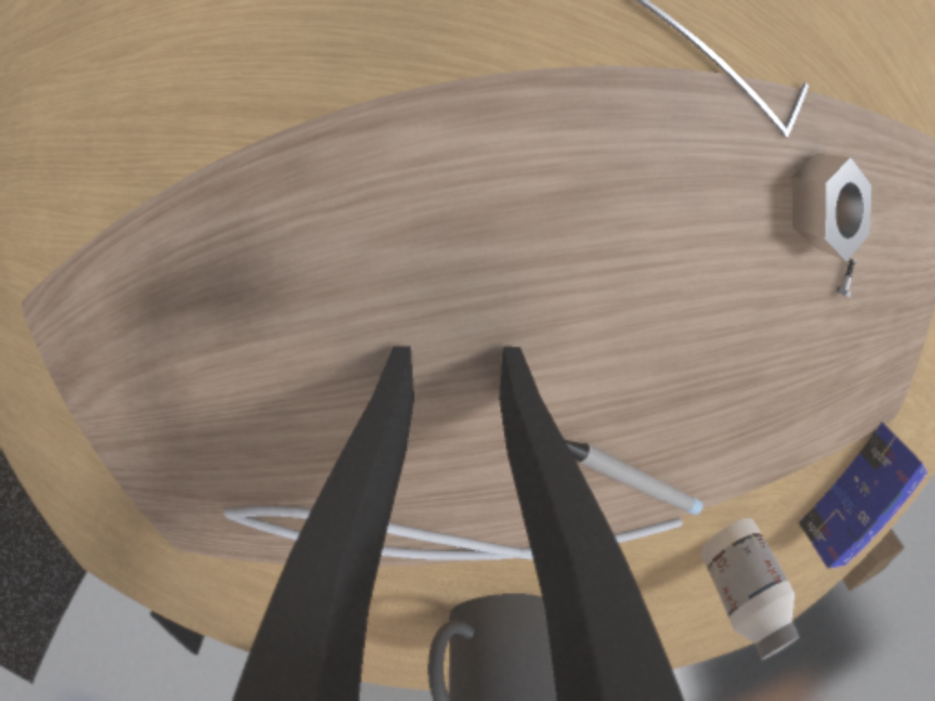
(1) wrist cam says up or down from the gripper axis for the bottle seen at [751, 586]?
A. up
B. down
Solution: B.
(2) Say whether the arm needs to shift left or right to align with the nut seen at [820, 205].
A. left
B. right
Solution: B.
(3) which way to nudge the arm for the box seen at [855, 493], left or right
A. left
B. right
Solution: B.
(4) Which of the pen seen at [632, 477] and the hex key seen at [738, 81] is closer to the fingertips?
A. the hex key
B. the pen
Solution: B.
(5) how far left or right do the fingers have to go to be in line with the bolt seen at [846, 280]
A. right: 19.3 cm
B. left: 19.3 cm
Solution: A.
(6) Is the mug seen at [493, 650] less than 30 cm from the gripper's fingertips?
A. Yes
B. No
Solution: A.
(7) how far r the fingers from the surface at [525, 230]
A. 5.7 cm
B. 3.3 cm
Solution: A.
